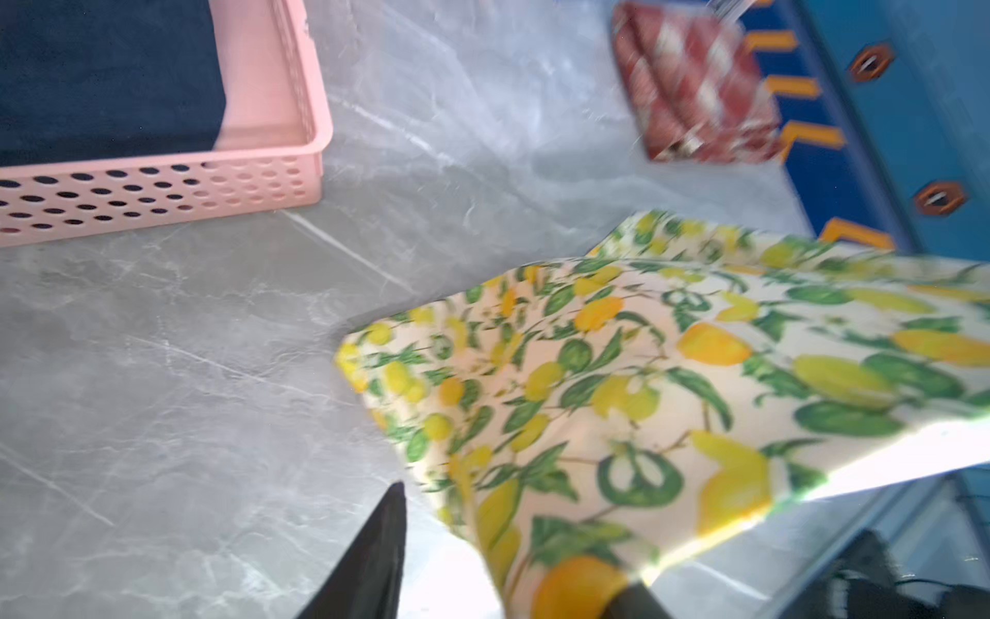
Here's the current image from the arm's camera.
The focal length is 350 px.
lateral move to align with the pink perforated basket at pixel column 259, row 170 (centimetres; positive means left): +14
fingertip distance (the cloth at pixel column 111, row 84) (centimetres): 35
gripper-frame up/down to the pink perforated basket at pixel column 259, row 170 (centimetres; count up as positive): +6
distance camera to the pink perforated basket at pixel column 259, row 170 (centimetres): 23
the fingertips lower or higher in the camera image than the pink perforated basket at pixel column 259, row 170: lower
